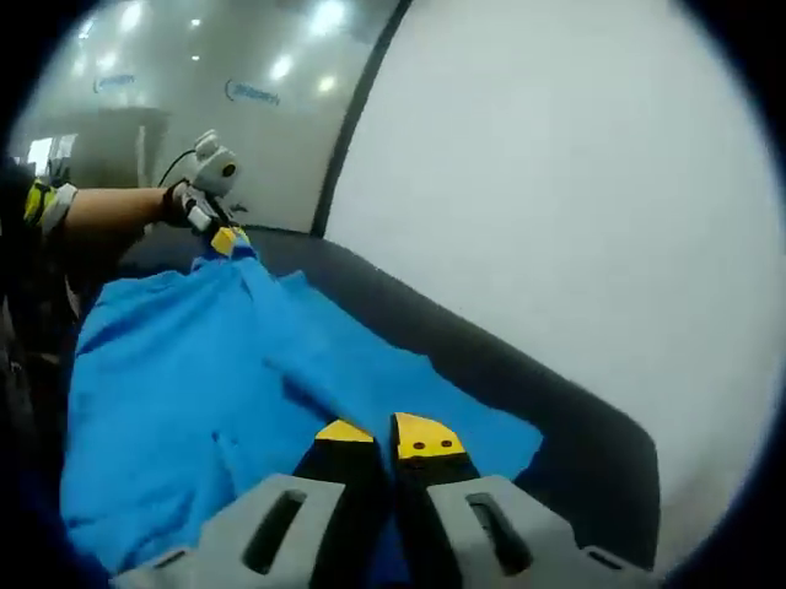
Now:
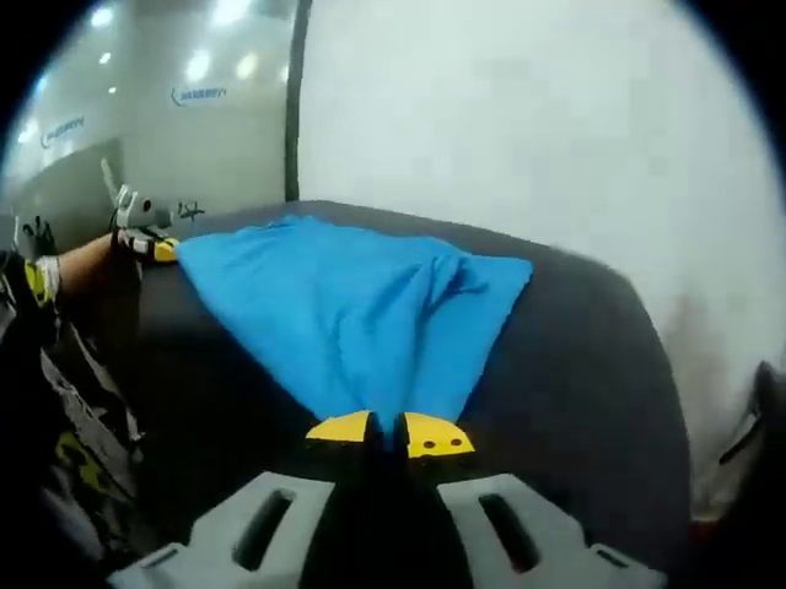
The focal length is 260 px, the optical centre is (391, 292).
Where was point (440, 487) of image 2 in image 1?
on the gripper
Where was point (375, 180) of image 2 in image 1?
[401, 247]
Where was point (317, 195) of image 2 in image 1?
[341, 242]
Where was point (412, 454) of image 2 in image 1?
on the gripper
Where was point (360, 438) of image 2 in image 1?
on the gripper
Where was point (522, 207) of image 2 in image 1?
[560, 330]
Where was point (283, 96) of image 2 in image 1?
[337, 127]
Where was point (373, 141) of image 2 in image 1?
[411, 201]
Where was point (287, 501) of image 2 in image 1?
on the gripper
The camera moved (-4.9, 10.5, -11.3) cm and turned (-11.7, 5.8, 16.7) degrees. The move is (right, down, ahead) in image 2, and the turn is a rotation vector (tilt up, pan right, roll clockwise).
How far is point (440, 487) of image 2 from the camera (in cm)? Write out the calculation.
In image 1: it moves with the camera, so can't triangulate
Estimated depth ≈ 5.5 cm
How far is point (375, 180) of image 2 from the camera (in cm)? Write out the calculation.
In image 1: (401, 247)
Lens distortion: too large to triangulate
Estimated depth ≈ 80.3 cm
